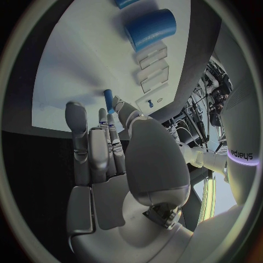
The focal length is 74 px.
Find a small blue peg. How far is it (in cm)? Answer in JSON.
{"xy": [108, 101], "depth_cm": 12.9}
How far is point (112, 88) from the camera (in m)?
0.154
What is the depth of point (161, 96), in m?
0.243
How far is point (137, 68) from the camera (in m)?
0.128
